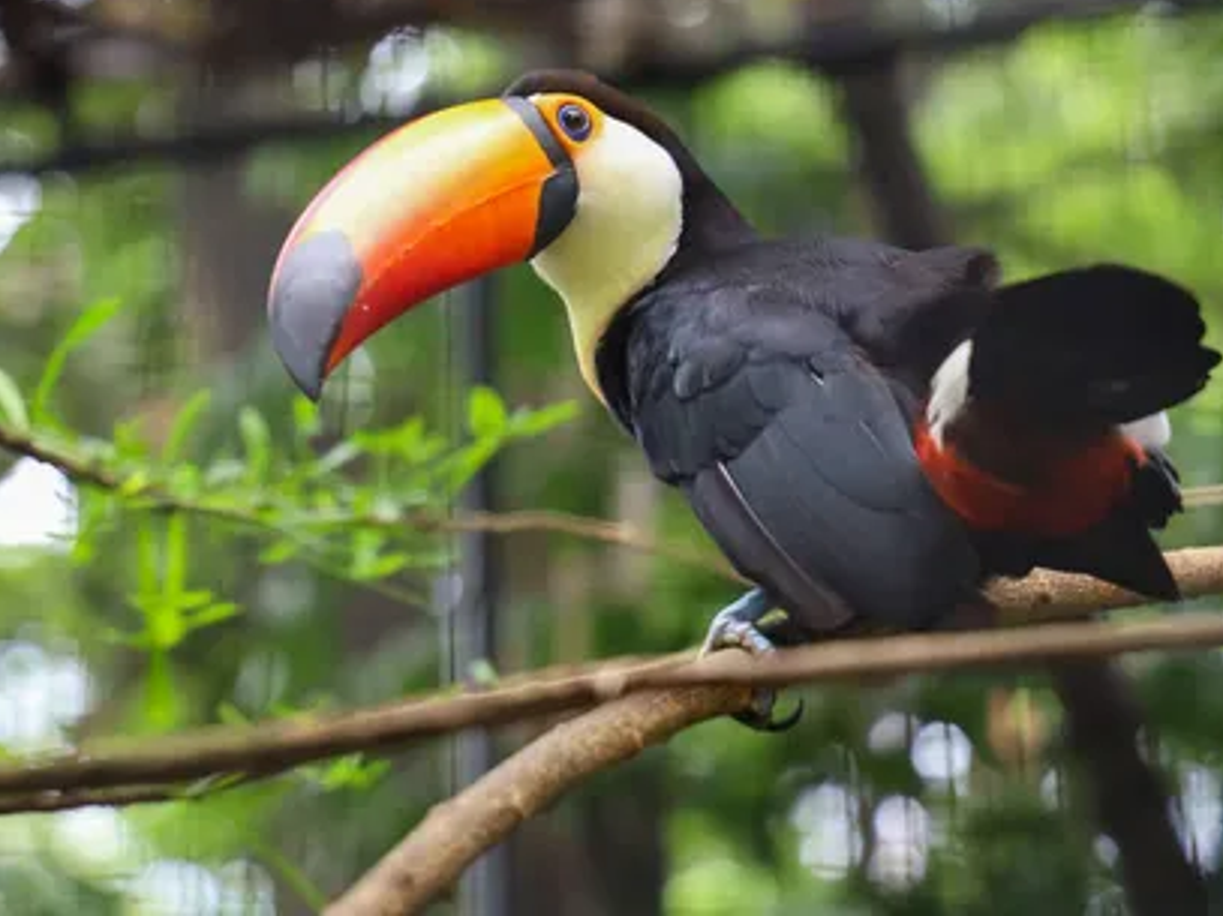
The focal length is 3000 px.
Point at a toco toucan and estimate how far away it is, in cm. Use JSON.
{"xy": [773, 361], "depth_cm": 130.9}
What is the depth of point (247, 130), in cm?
171.6
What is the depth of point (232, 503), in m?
1.465
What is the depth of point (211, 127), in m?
1.731
